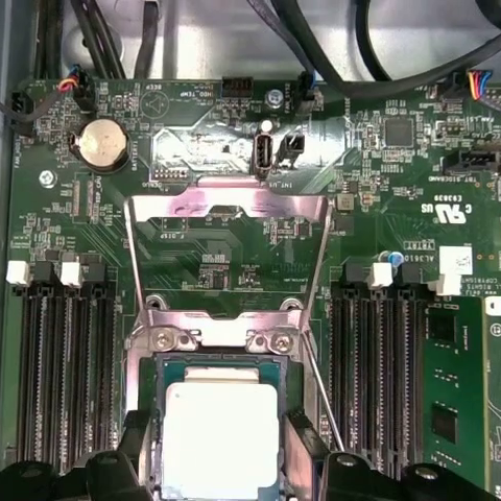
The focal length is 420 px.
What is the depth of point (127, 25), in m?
0.196
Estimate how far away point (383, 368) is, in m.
0.161
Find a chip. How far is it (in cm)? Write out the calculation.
Position in the image: (399, 129)
Endpoints: (384, 132), (412, 132)
Apparent size = 412 - 384 = 28 px
Real size ~ 1.2 cm
Distance from the camera = focal length * real size / apparent size = 420 * 1.2 / 28 = 18.0 cm
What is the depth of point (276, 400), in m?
0.153
